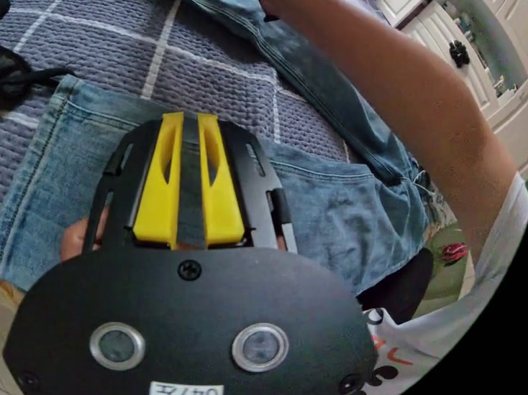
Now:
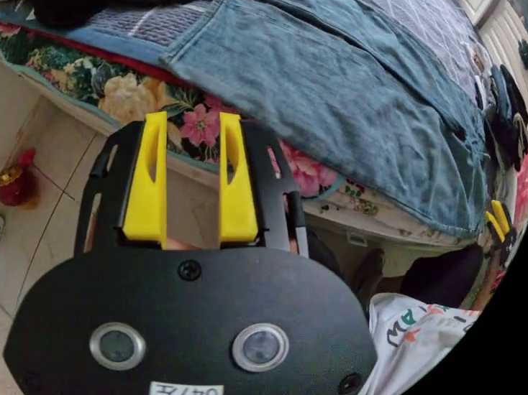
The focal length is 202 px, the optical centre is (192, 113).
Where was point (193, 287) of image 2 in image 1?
on the gripper
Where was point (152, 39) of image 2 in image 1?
out of view
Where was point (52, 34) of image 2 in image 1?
out of view
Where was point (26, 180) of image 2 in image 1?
out of view
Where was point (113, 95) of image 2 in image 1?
out of view
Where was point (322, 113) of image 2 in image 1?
hidden
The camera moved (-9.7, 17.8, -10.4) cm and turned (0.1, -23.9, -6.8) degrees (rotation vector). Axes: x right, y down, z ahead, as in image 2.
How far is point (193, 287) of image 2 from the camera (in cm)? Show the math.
In image 1: it moves with the camera, so can't triangulate
Estimated depth ~ 4.2 cm
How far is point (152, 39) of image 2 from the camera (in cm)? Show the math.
In image 1: out of view, so can't triangulate
Estimated depth ~ 29.1 cm
